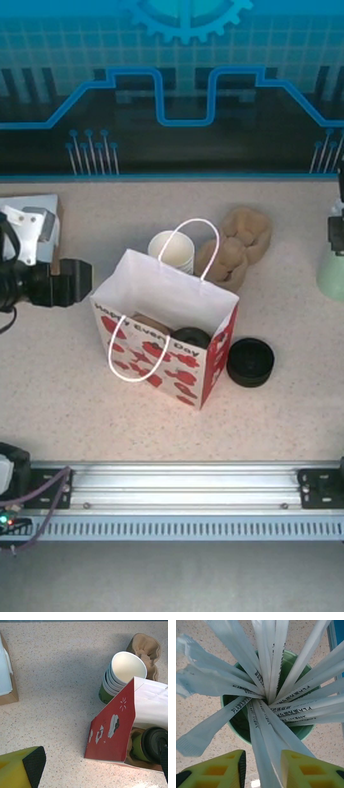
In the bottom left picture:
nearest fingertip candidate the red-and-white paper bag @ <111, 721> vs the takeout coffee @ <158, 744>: red-and-white paper bag
